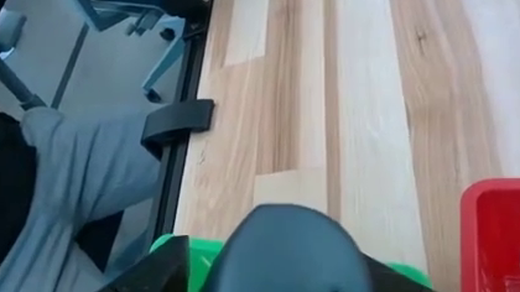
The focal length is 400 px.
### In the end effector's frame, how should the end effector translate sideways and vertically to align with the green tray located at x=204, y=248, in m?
You'd move 0.015 meters left and 0.029 meters down.

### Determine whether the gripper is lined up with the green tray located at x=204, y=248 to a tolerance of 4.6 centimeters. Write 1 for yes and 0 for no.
1

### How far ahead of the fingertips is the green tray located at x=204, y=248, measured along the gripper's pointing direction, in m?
Around 0.051 meters forward.

